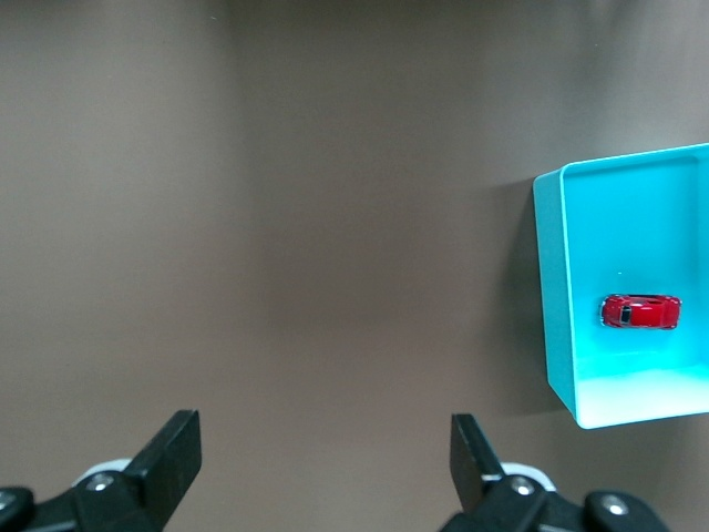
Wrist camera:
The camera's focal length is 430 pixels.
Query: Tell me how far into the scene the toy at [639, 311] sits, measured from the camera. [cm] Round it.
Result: 56 centimeters.
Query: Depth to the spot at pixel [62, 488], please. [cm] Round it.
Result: 63 centimeters.
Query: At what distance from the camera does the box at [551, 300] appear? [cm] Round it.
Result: 55 centimeters.
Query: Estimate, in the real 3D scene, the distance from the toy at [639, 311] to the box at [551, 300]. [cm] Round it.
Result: 12 centimeters.
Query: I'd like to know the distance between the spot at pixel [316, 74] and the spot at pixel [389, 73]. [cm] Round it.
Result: 9 centimeters.
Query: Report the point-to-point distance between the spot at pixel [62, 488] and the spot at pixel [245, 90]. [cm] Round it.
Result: 63 centimeters.
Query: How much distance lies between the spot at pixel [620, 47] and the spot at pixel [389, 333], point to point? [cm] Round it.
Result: 48 centimeters.
